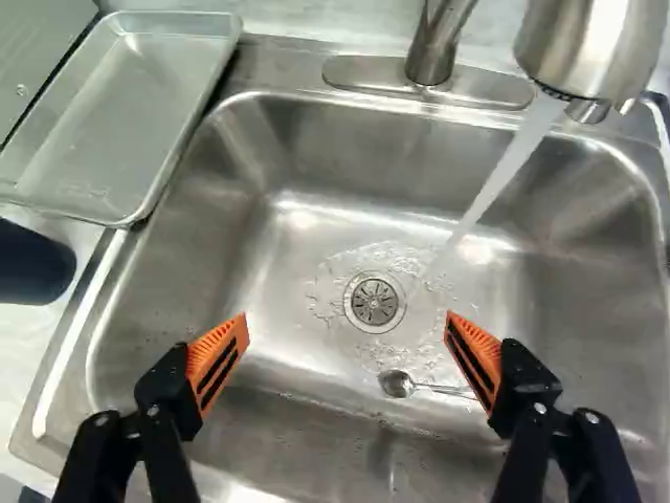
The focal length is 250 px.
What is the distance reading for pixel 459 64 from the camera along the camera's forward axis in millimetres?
318

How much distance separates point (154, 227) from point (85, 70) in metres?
0.288

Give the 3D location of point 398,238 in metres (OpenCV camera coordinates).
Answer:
(0.101, -0.045, 0.468)

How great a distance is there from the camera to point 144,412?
0.330 feet

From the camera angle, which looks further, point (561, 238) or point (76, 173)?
point (561, 238)

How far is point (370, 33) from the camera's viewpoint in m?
0.340

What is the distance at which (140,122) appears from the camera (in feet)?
1.043

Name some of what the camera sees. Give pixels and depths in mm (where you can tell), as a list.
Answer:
- spoon (398, 384): 413 mm
- sink (315, 245): 475 mm
- faucet (585, 46): 85 mm
- cup (34, 263)
- shallow metal tray (116, 116): 323 mm

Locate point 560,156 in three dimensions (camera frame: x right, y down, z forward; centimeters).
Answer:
(26.8, -13.1, 30.4)

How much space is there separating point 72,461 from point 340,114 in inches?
14.78

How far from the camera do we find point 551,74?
0.303ft

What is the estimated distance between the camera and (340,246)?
18.66 inches

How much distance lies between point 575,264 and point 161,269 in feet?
1.771

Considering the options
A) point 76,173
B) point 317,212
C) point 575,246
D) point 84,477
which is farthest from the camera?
point 317,212

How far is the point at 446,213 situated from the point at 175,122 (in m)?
0.424

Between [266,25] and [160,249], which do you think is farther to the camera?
[266,25]

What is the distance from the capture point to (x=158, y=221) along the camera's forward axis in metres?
0.282

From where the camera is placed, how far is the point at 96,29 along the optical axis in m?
0.342
